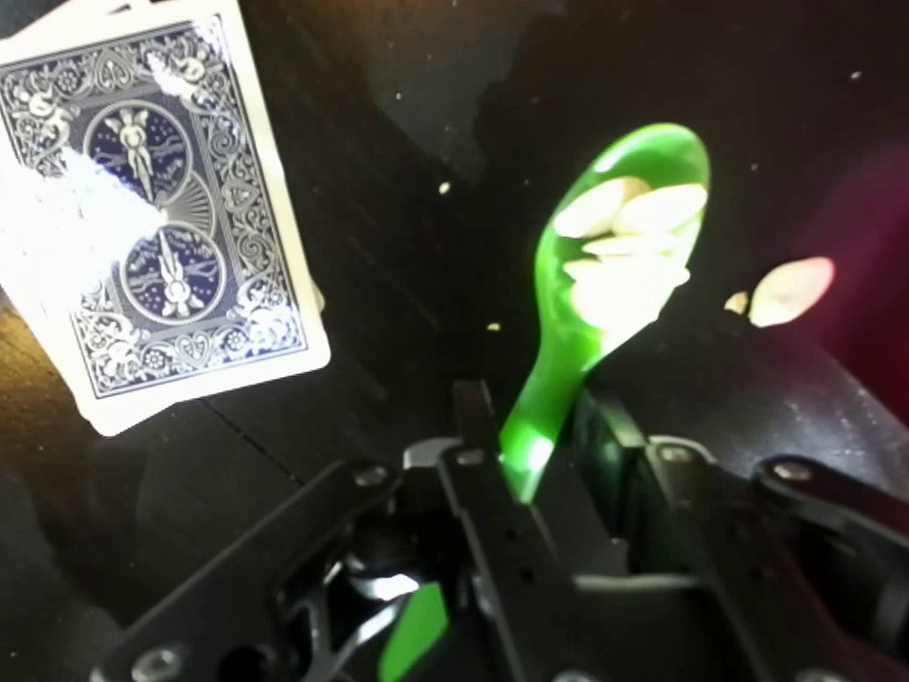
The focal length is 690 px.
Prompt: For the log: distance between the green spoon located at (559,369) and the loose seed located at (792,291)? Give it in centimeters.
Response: 6.4 cm

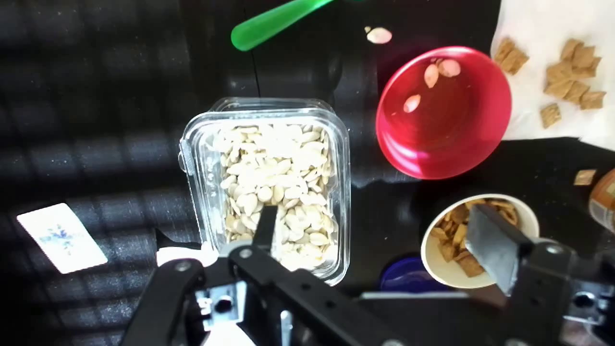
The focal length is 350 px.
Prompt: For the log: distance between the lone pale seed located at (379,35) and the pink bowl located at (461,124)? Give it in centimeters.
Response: 12.4 cm

